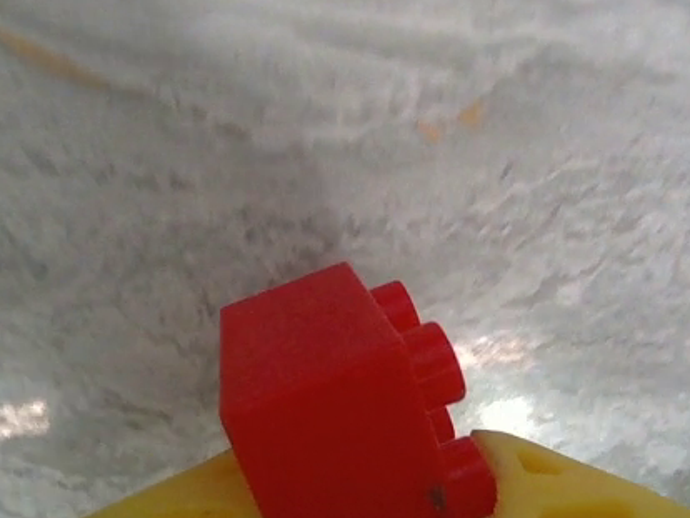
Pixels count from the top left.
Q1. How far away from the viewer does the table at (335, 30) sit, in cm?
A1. 10

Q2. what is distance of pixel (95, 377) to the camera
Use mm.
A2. 103

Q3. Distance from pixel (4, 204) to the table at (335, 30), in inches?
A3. 2

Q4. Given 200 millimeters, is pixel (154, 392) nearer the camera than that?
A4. yes

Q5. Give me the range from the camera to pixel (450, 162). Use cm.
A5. 11

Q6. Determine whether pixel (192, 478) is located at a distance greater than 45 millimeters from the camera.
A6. yes

